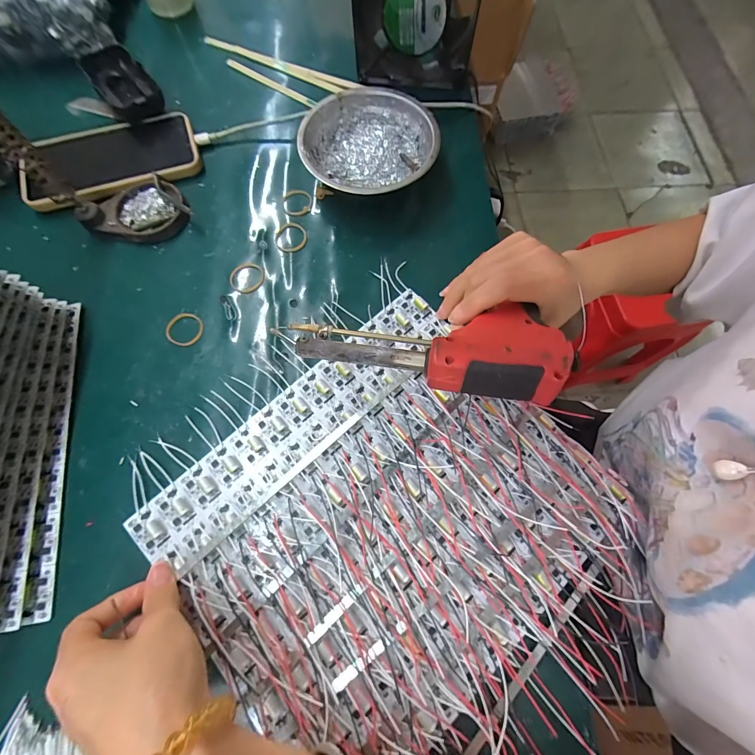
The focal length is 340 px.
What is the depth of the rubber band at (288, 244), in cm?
32.4
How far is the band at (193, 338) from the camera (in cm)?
29.7
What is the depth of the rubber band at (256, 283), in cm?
31.0
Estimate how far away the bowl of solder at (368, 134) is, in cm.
32.5
